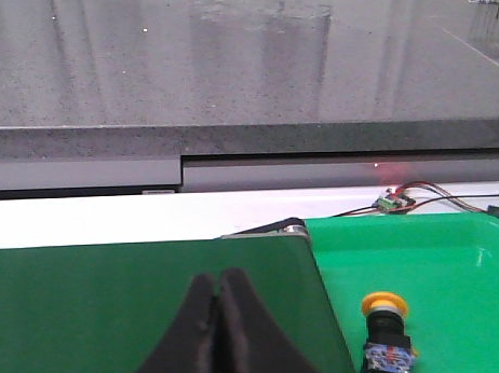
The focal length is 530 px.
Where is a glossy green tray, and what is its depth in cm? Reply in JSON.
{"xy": [484, 298], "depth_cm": 48.5}
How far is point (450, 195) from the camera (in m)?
0.620
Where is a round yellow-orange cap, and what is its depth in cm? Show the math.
Position in the image: (376, 299)
Edges: (362, 302), (407, 305)
Apparent span = sqrt((407 - 362)**2 + (305 - 302)**2) = 45 px
Actual span ~ 3.6 cm
Depth = focal length * actual span / apparent span = 530 * 3.6 / 45 = 42.4 cm
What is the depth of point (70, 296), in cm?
39.6
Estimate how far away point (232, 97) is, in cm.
65.4
